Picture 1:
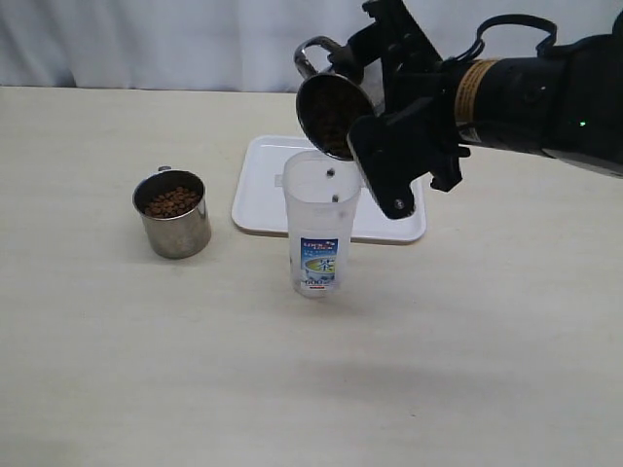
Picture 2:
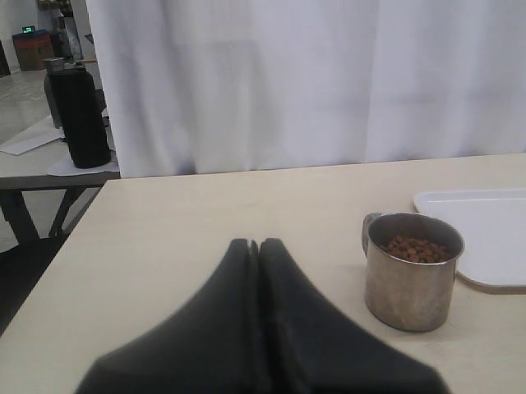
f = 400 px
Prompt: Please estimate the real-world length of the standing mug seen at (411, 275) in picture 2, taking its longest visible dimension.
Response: Approx. 4.2 inches

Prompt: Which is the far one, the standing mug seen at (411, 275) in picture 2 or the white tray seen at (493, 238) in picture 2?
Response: The white tray

